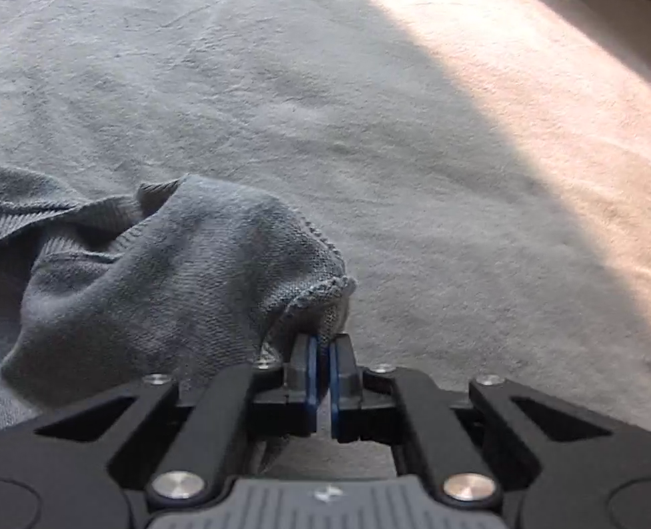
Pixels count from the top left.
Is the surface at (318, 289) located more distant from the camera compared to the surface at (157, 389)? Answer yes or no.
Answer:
yes
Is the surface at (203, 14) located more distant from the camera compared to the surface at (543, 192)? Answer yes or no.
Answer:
yes
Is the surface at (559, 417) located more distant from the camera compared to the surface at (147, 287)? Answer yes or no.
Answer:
no
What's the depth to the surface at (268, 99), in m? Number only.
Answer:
0.282
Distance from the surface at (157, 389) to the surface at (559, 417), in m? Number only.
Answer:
0.070
